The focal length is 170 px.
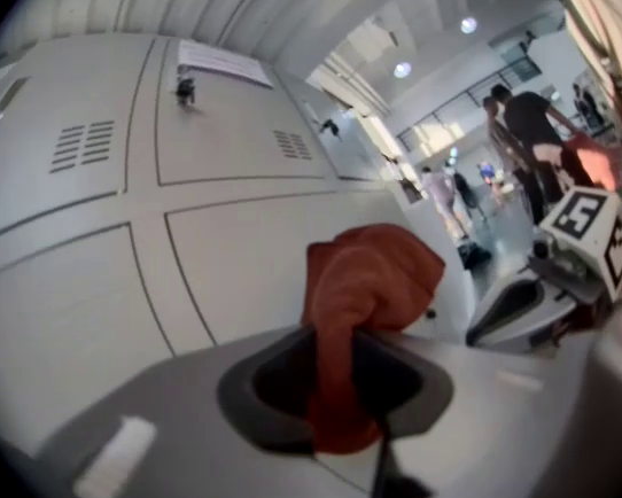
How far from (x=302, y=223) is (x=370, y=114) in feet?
20.911

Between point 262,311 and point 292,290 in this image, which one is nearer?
point 262,311

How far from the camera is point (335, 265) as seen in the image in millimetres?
107

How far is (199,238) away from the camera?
0.468 ft

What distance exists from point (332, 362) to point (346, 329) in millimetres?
22

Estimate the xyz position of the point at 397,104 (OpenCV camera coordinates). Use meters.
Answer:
(2.979, -5.167, 4.539)

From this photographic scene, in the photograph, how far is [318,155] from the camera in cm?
31.6

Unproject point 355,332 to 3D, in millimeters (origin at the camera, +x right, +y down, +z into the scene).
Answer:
(23, 46, 88)

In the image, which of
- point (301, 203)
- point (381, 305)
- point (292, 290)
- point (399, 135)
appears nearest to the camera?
point (381, 305)

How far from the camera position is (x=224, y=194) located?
6.73 inches

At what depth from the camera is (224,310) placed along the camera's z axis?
0.136 m

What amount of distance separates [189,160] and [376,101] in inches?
268.13

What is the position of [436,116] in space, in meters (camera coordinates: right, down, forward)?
(4.035, -4.374, 3.880)

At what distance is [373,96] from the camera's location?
13.683 ft

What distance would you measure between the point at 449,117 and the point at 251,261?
7102mm

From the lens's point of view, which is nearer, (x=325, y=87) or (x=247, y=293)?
(x=247, y=293)

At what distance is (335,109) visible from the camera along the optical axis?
1.695ft

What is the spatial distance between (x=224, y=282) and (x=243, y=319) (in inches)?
1.41

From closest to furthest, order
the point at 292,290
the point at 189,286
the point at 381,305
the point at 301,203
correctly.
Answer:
1. the point at 381,305
2. the point at 189,286
3. the point at 292,290
4. the point at 301,203

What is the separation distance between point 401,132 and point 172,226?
7073mm

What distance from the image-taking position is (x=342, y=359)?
8.8cm

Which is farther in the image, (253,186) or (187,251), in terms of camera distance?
(253,186)

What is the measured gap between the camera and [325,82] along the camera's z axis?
309.3cm
